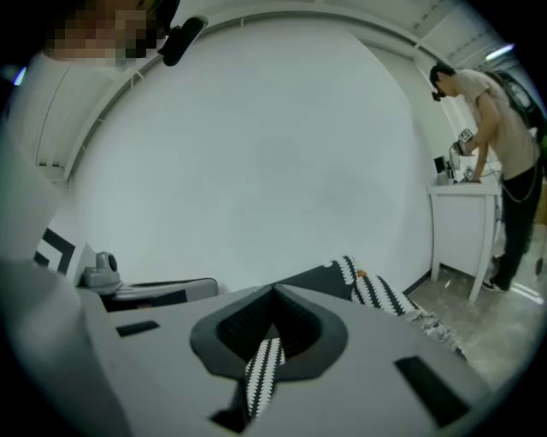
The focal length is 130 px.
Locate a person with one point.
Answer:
(504, 146)

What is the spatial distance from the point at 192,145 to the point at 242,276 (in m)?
0.734

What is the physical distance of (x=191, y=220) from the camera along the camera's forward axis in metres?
0.599

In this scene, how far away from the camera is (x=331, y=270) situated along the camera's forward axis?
0.559 m

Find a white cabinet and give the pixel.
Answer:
(461, 218)

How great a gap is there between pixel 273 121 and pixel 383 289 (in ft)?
2.907

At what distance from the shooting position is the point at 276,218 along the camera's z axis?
590 millimetres

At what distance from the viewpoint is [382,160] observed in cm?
54.3

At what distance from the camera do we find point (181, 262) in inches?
24.51

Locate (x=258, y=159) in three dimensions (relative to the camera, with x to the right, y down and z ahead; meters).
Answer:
(-0.077, -0.284, 0.565)

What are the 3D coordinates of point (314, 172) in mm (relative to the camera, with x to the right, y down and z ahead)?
(185, -220, 565)

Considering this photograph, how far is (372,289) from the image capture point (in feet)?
1.364

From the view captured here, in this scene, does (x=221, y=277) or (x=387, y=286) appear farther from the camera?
(x=221, y=277)

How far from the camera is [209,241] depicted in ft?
1.993

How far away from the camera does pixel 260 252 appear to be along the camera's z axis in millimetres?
607

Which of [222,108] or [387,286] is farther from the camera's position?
[222,108]

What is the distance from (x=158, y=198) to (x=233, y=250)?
544 mm

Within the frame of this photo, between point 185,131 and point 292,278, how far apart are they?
973 mm
